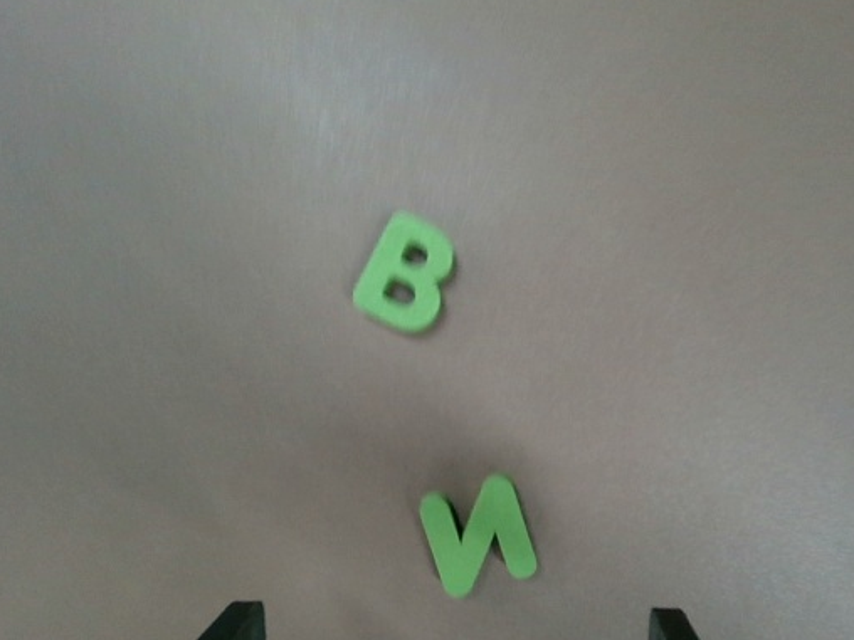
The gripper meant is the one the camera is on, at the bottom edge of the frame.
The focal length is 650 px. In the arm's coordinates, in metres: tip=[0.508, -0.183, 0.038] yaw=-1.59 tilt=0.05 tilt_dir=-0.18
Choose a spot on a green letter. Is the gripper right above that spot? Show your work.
Green letter: at (479, 540)
Going straight down, the gripper lands at: (465, 591)
Offset right in the image ≈ 0.005 m
Offset up in the image ≈ 0.016 m
Image right, in the arm's axes = (cos(yaw), sin(yaw)) = (cos(-1.59), sin(-1.59)) = (-0.019, -1.000)
Image up, in the arm's axes = (-sin(yaw), cos(yaw)) = (1.000, -0.019)
Move = offset right × image right + offset up × image up = 0.005 × (-0.019, -1.000) + 0.016 × (1.000, -0.019) = (0.016, -0.005) m
Target = tip + move = (0.508, -0.183) + (0.016, -0.005) = (0.524, -0.188) m
Length of the move = √(0.016² + (-0.005)²) = 0.017 m
Lined up (within 0.02 m)? 0.017 < 0.02, so yes
